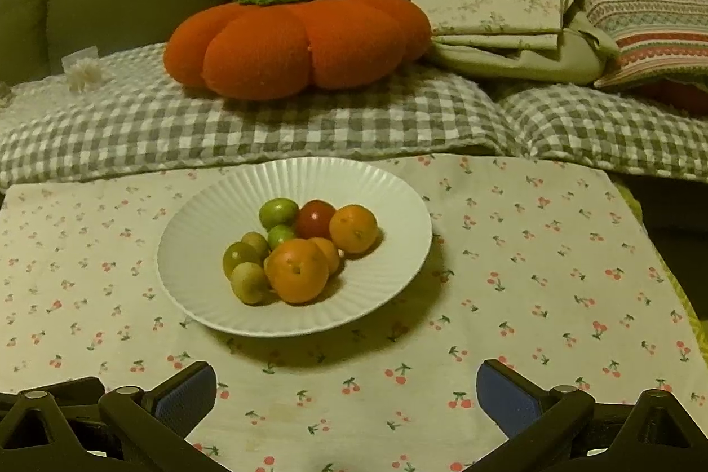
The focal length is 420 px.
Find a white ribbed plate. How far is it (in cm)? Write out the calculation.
Location: (212, 292)
Endpoints: (158, 266), (431, 228)
Span in pixels = √((431 − 158)² + (266 − 228)²) = 276 px
Actual span ≈ 20.3 cm
Distance from the camera = focal length × actual span / span in pixels = 420 × 20.3 / 276 = 30.9 cm
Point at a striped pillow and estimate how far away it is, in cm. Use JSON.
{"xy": [668, 27], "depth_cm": 40.9}
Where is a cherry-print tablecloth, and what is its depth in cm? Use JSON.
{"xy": [544, 281], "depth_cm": 31.1}
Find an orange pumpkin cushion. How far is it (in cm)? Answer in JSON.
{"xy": [296, 44], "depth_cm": 40.9}
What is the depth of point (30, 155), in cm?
46.6
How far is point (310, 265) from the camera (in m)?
0.269
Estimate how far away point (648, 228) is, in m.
0.500
